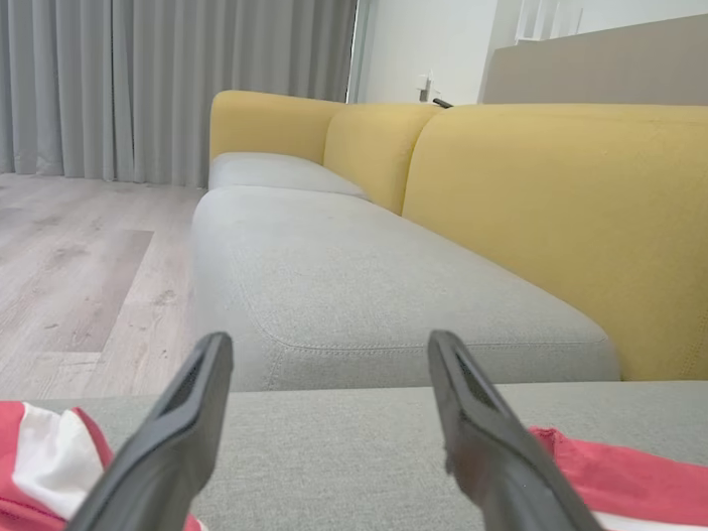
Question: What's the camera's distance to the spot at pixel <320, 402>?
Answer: 38.7 cm

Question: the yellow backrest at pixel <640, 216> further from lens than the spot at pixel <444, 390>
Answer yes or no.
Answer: yes

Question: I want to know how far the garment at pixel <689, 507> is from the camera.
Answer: 25.8 cm

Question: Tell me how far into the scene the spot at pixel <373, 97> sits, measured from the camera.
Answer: 301.1 cm

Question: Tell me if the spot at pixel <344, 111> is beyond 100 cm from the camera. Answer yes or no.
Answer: yes

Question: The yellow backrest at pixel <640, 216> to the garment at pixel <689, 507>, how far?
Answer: 61.8 cm

